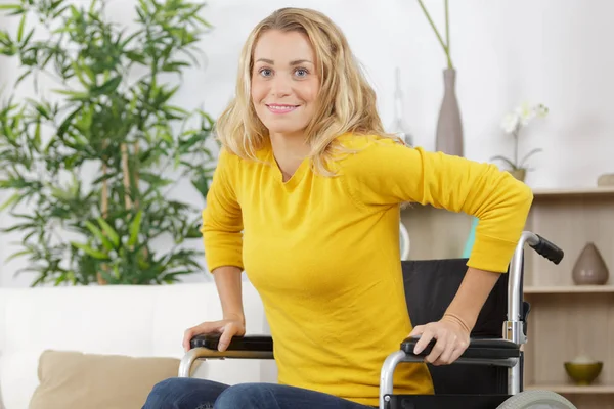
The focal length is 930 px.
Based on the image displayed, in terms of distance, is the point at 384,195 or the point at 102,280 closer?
the point at 384,195

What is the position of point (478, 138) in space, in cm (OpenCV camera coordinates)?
(66, -26, 361)

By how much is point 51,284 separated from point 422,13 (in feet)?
6.49

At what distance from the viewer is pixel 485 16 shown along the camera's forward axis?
143 inches

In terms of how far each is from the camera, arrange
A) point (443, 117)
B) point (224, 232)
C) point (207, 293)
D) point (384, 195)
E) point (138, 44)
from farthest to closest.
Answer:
point (138, 44)
point (443, 117)
point (207, 293)
point (224, 232)
point (384, 195)

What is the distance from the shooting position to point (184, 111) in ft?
12.2

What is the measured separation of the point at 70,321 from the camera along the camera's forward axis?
8.40 ft

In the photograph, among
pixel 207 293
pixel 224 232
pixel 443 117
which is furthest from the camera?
pixel 443 117

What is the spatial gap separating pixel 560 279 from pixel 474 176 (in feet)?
6.68

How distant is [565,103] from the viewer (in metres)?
3.52

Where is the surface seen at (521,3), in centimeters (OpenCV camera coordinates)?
(83, -77, 359)

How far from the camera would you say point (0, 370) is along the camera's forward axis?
101 inches

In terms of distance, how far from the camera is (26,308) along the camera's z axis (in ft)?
8.50

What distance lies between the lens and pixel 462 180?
59.6 inches

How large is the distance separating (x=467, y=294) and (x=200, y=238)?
2.46 m

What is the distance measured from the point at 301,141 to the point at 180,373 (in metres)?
0.48

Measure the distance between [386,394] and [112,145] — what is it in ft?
8.34

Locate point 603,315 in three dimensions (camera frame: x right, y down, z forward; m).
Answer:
(1.09, 0.41, 3.42)

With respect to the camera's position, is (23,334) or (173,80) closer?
(23,334)

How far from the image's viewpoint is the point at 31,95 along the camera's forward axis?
13.4ft

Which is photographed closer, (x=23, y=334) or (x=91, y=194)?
(x=23, y=334)

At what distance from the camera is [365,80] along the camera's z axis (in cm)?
166

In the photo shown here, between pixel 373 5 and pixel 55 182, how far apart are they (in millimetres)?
1528
